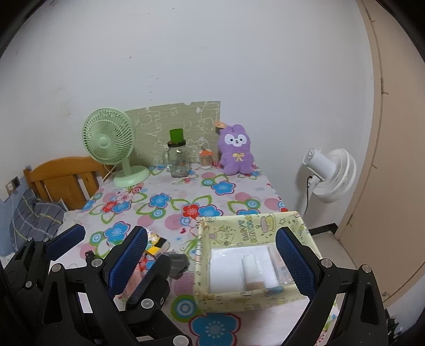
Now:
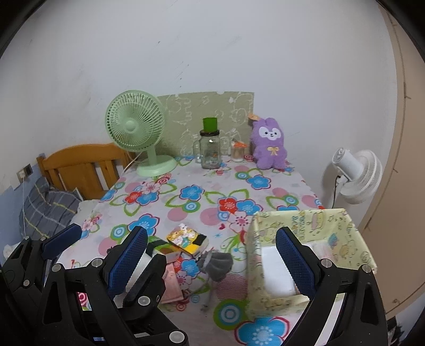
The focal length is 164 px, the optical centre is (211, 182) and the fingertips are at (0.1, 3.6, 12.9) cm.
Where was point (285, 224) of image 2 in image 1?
[232, 227]
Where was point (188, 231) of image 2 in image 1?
[151, 236]
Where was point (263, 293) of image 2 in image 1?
[197, 288]
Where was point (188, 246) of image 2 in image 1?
[151, 248]
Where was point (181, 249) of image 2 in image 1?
[146, 251]
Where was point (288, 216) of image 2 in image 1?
[234, 220]
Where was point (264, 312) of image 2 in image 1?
[204, 305]
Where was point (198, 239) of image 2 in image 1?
[159, 242]
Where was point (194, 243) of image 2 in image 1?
[155, 246]
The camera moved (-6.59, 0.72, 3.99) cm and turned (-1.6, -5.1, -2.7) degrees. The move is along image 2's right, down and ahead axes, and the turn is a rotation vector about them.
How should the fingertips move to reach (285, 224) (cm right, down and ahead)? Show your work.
In image 1: (232, 227)
Lens distortion: too large to triangulate
Depth ≈ 26.0 cm
Right of the camera ≈ 13.0 cm
Down from the camera ≈ 7.3 cm
Offset = (right, down, depth) - fingertips = (13.0, 7.3, 26.0) - (0.1, 3.6, 12.9) = (12.9, 3.7, 13.1) cm
Is that point where the fingertips would close? no
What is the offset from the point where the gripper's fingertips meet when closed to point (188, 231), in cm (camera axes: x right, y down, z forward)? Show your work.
In image 1: (151, 236)
Lens distortion: too large to triangulate
Depth ≈ 33.1 cm
Right of the camera ≈ -4.9 cm
Down from the camera ≈ 10.3 cm
Offset = (right, down, depth) - fingertips = (-4.9, 10.3, 33.1) - (0.1, 3.6, 12.9) = (-5.0, 6.7, 20.2) cm
Is that point where the fingertips would close? no
